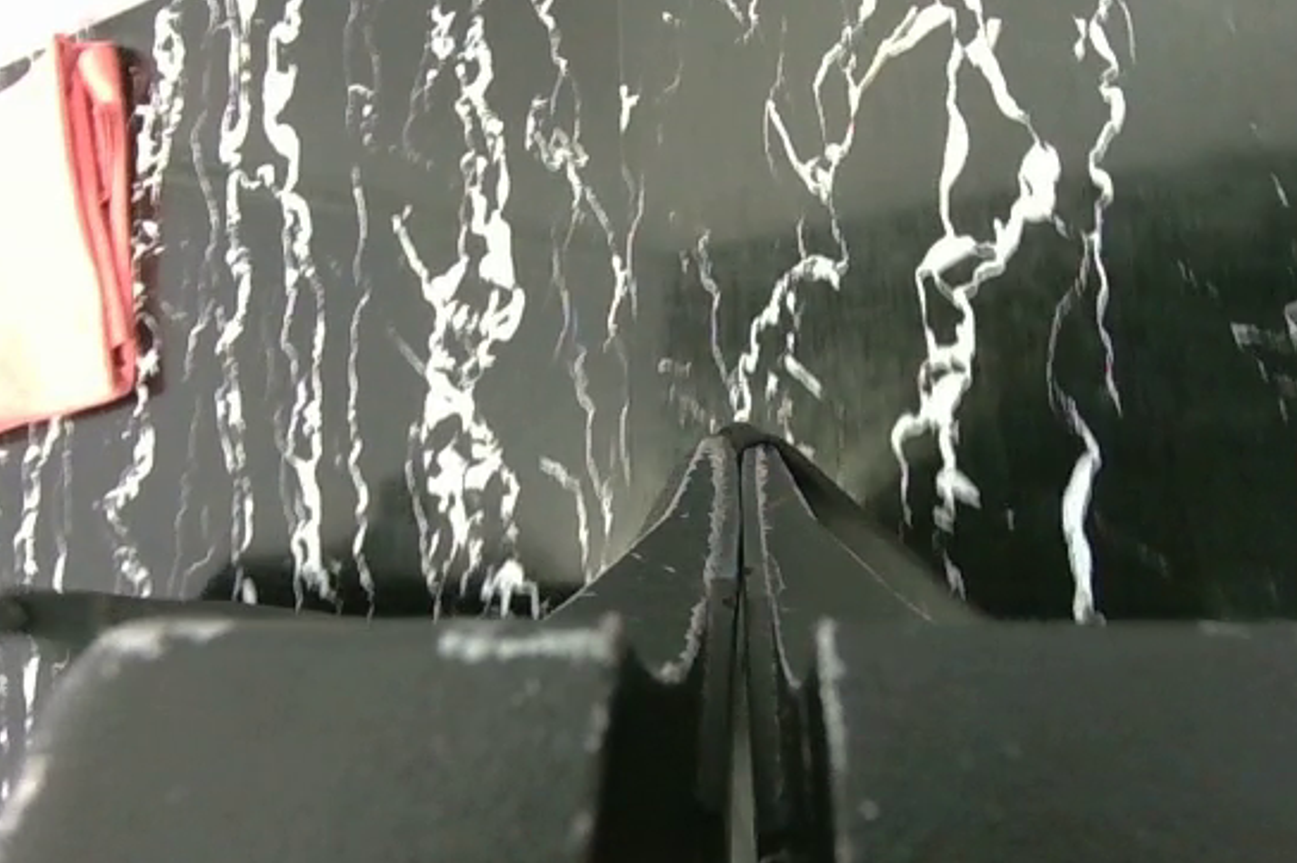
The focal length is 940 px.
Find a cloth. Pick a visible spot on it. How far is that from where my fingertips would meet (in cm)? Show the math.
Where the fingertips would meet: at (740, 465), depth ≈ 14.9 cm
Cloth: at (56, 191), depth ≈ 53.4 cm
Ahead = object depth - fingertip depth = 53.4 - 14.9 = 38.5 cm
Right of the fingertips ≈ -40.1 cm
Down from the fingertips ≈ -10.7 cm
Straight-line distance = √(ahead² + right² + down²) = √(38.5² + (-40.1)² + (-10.7)²) = 56.6 cm
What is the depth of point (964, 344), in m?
0.287
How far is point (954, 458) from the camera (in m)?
0.288
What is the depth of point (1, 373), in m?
0.573
